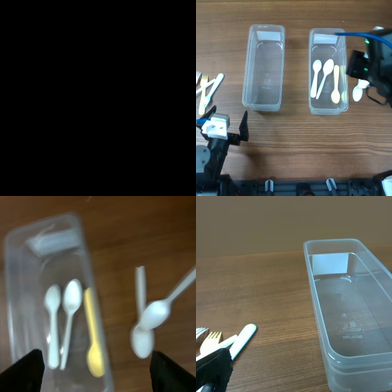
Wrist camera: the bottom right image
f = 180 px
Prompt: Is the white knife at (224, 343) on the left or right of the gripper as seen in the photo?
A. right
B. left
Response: B

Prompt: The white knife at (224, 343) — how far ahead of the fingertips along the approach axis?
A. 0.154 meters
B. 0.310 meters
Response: A

